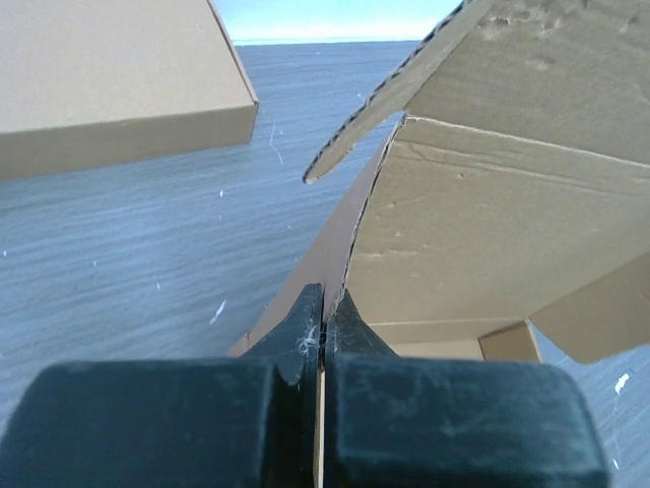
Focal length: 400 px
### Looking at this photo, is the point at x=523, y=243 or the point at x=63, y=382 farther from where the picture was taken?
the point at x=523, y=243

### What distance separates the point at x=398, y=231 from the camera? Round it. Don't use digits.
twenty centimetres

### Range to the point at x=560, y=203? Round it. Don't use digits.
twenty centimetres

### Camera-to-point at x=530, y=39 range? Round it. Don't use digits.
ten centimetres

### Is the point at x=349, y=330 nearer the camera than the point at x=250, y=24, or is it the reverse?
the point at x=349, y=330

